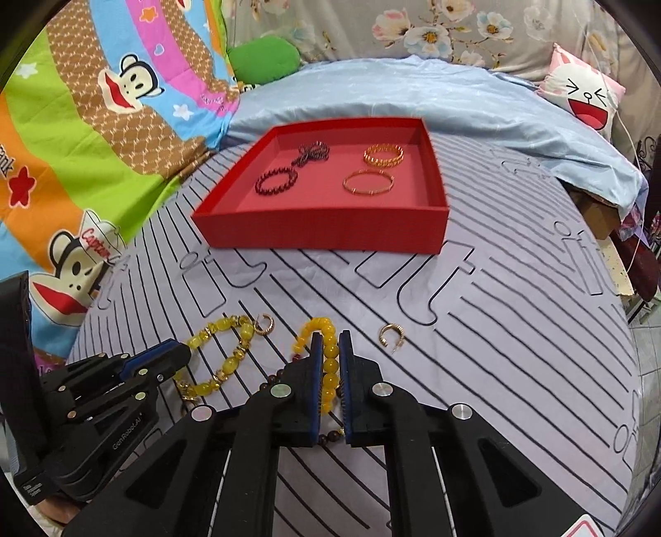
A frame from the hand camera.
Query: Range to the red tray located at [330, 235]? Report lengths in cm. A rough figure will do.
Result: 22
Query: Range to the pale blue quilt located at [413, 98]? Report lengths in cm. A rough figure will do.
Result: 43
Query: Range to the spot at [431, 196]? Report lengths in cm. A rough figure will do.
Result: 25
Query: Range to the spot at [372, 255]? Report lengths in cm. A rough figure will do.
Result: 22
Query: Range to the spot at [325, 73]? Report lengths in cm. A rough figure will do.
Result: 76
